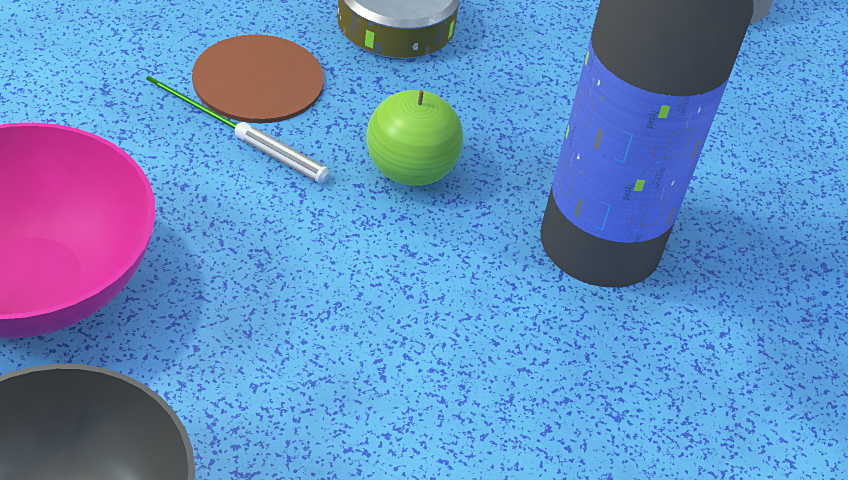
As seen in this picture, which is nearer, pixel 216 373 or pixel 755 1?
pixel 216 373

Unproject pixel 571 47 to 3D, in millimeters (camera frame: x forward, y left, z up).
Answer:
(886, -107, 139)

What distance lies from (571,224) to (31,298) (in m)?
0.306

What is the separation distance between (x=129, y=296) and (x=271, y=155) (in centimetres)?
13.7

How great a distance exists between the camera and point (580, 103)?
665 mm

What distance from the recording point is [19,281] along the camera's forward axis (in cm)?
68.0

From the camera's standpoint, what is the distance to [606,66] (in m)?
0.630

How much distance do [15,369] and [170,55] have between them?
0.272m

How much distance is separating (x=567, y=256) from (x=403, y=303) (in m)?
0.103

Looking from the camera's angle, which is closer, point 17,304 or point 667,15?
point 667,15

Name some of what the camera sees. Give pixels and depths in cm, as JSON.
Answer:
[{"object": "coaster", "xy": [257, 78], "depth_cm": 81.9}]

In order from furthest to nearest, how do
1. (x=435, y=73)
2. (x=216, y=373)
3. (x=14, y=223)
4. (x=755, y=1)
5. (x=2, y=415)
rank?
1. (x=755, y=1)
2. (x=435, y=73)
3. (x=14, y=223)
4. (x=216, y=373)
5. (x=2, y=415)

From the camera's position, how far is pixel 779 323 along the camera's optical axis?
0.726m

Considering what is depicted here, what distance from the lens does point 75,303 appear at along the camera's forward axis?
0.611 meters

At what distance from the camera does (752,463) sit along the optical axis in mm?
656

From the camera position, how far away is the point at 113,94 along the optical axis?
2.619 ft

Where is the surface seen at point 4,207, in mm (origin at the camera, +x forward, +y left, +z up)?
(704, 241, 19)

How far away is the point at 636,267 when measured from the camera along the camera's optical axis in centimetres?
72.2
